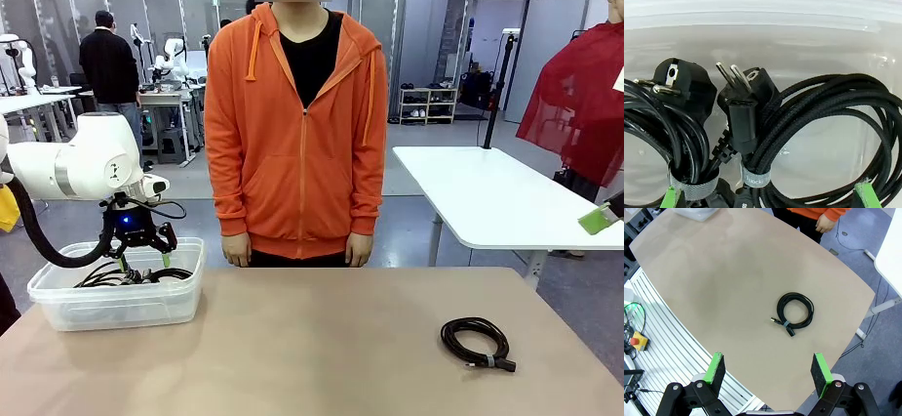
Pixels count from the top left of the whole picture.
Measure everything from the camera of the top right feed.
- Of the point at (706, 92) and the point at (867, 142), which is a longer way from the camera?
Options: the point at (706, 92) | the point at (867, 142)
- the point at (867, 142)
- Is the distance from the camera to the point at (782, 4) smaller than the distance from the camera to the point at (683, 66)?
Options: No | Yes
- Yes
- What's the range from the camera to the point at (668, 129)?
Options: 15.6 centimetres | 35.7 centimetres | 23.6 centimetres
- 15.6 centimetres
